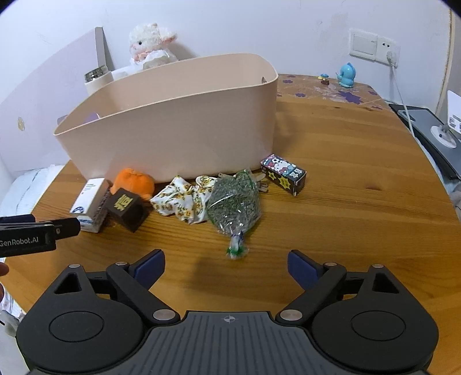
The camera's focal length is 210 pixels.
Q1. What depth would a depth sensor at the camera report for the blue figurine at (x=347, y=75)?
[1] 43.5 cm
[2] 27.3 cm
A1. 1

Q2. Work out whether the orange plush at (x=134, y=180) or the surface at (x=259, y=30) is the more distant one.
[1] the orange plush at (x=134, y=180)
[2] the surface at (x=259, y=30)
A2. 2

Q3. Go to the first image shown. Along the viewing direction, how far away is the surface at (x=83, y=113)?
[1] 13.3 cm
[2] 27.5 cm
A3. 2

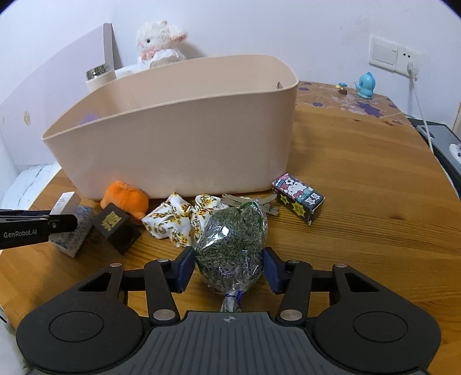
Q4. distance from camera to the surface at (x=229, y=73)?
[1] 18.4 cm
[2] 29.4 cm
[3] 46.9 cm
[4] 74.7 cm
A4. 2

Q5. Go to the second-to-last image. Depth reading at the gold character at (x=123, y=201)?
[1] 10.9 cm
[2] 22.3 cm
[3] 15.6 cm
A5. 2

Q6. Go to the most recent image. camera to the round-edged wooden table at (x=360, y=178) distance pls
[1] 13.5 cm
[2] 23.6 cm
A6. 2

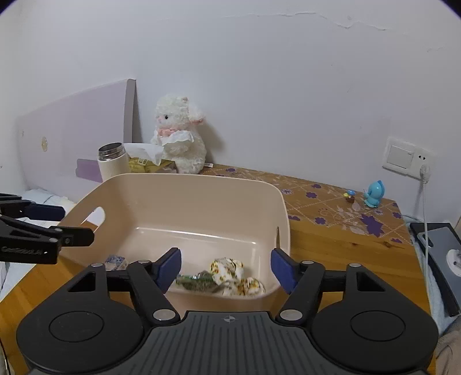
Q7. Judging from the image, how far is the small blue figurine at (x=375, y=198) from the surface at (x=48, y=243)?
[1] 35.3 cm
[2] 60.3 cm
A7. 2

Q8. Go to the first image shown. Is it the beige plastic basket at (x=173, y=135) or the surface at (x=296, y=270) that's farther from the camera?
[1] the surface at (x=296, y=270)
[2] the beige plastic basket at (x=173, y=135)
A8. 2

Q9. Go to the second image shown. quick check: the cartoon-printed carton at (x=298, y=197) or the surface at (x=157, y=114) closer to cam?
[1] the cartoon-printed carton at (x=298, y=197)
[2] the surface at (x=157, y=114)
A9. 2

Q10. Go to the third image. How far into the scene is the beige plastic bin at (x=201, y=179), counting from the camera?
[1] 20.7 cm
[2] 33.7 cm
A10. 2

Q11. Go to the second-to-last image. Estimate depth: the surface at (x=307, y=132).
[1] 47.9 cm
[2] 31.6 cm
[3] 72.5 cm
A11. 2

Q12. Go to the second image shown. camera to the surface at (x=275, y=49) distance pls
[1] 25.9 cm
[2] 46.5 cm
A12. 2

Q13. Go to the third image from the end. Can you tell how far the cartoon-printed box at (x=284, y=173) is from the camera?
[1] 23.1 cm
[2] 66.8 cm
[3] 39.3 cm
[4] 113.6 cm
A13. 1

